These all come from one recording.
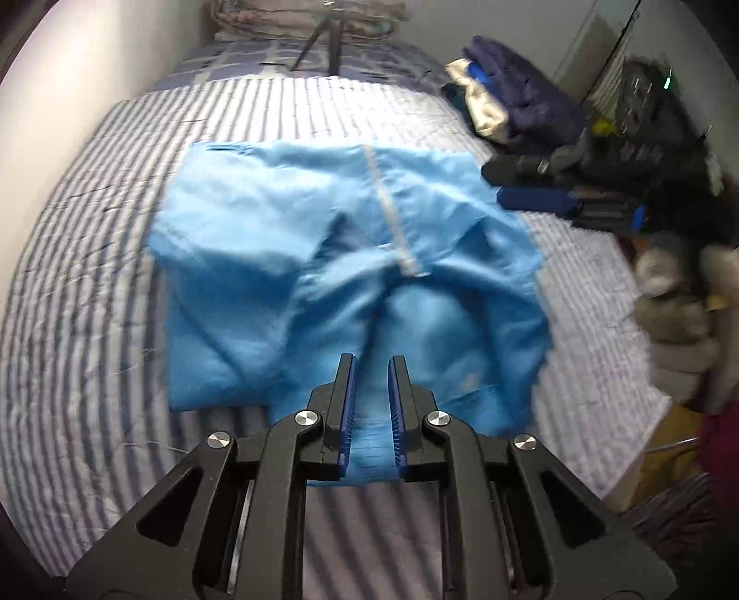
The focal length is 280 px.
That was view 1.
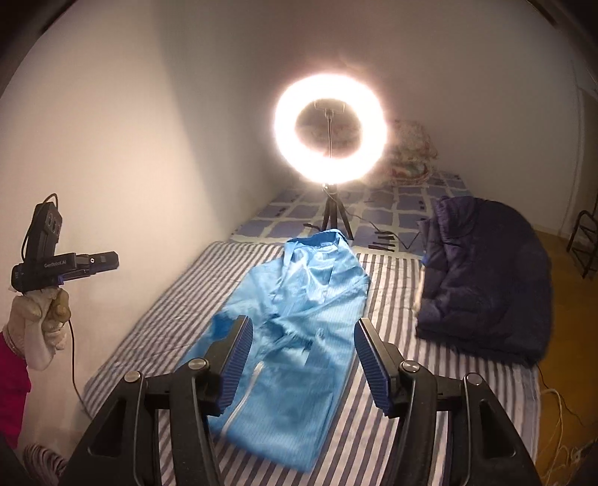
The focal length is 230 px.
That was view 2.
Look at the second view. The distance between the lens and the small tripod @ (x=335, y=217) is 64.3 centimetres.
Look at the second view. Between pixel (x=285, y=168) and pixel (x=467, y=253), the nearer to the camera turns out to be pixel (x=467, y=253).
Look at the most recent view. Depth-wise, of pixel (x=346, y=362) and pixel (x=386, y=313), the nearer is pixel (x=346, y=362).
